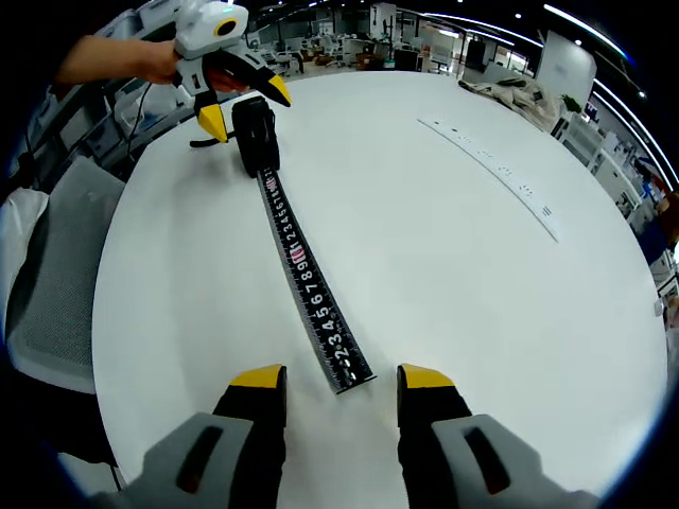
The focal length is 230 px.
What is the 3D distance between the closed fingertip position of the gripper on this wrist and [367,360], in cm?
1.8

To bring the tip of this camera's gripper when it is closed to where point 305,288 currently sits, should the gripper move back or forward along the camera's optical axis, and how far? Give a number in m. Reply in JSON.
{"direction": "forward", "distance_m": 0.028}

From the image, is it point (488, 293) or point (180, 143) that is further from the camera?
point (180, 143)

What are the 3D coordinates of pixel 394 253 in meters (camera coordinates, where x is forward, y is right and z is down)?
(0.180, 0.041, -0.006)

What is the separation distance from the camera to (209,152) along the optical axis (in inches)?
11.41

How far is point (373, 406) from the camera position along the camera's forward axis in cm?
12.2

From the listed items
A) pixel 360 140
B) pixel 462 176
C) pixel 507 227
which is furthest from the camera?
pixel 360 140

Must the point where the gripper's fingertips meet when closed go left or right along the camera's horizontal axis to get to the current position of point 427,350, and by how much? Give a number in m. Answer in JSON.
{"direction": "right", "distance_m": 0.054}

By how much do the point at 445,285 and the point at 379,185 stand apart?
0.405 ft

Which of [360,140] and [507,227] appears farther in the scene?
[360,140]

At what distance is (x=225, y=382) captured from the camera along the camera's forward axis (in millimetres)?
128

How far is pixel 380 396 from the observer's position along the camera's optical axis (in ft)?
0.412

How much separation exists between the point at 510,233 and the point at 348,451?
0.247 m

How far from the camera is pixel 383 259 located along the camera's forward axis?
0.177 metres

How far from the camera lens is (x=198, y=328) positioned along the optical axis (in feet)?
0.486

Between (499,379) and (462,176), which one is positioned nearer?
(499,379)

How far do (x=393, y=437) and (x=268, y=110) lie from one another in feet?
1.015

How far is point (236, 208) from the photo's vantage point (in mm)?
213

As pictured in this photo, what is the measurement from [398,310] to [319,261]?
2.81 inches

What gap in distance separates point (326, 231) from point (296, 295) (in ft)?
0.205

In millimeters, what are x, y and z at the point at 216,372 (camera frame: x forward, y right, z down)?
(131, -93, 82)

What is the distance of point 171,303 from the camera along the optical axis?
6.23 inches

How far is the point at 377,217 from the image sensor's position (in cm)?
20.0

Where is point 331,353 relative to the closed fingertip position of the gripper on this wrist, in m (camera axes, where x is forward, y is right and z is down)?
(0.002, -0.011, -0.006)

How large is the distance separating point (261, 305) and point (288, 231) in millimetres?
64

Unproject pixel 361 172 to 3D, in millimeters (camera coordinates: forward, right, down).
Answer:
(235, 20, -100)

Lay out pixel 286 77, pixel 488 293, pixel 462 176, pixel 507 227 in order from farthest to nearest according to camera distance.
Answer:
pixel 286 77, pixel 462 176, pixel 507 227, pixel 488 293
